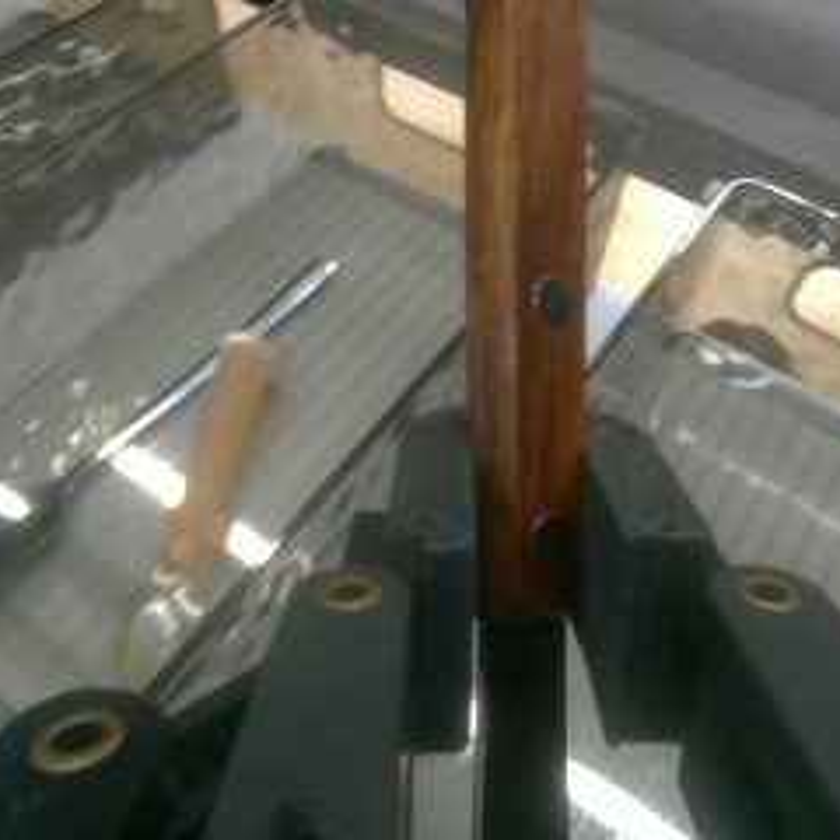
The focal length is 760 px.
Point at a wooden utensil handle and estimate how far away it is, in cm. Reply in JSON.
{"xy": [526, 96], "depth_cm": 8.6}
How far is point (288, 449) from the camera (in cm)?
27.3
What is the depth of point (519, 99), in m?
0.086
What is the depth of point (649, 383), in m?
0.295
